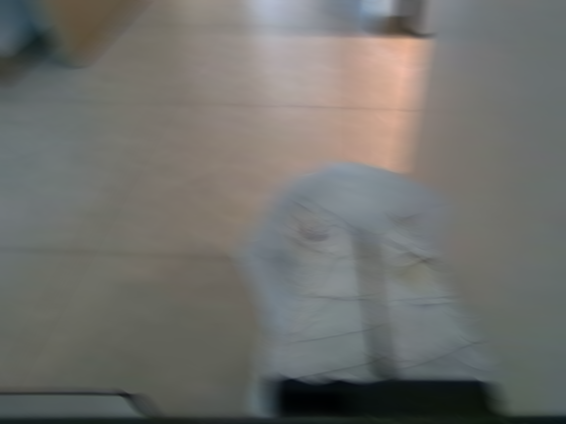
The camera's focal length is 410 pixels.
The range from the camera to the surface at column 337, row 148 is 4.0 ft.
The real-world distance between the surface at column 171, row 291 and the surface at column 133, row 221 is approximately 0.8 ft.
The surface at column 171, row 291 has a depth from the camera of 3.0 ft.
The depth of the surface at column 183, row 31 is 6.0 ft.
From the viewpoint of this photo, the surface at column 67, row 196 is 3.7 ft away.
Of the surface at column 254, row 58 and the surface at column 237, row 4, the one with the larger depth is the surface at column 237, row 4.
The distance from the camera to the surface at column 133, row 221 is 3.5 ft.
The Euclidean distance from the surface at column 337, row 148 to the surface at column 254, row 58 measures 2.1 ft.
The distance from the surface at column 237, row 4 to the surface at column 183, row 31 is 1.2 ft.
